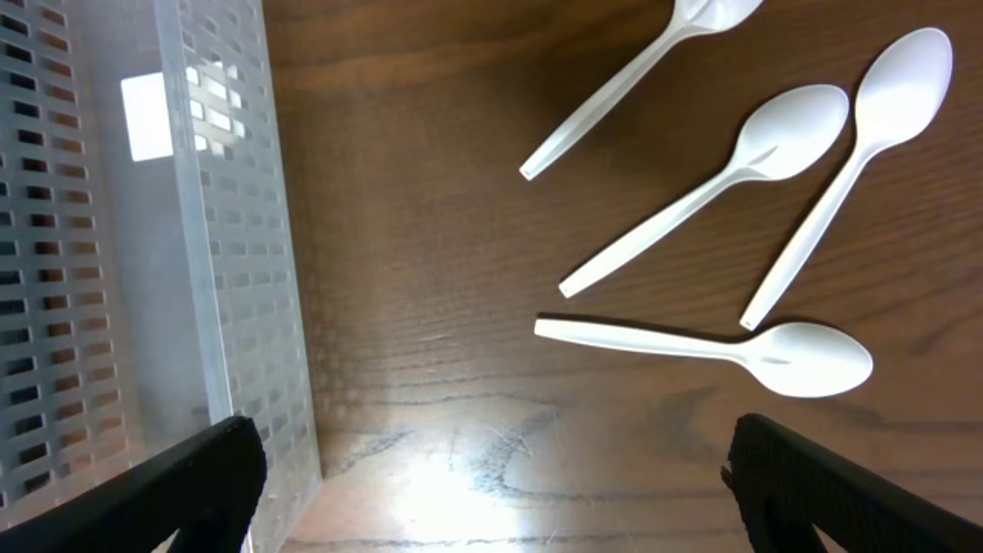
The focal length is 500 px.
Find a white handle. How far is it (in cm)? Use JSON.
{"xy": [800, 246], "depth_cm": 24.4}
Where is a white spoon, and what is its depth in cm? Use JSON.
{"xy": [906, 82], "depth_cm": 23.5}
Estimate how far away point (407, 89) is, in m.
0.26
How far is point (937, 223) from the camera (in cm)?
24.0
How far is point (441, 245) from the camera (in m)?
0.26
